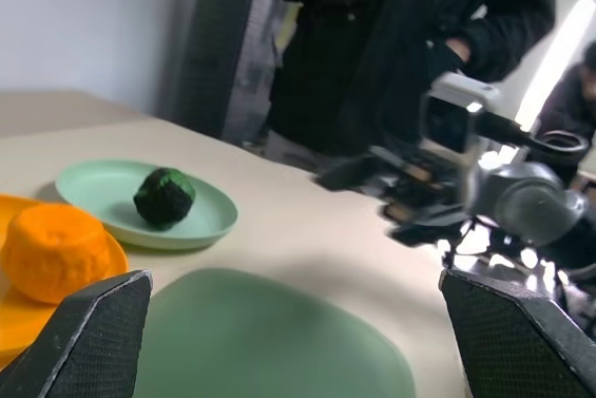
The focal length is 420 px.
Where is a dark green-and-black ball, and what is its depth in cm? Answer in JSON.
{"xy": [166, 196], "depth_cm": 40.6}
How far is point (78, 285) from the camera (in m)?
0.275
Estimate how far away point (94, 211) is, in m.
0.407
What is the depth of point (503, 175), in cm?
34.0
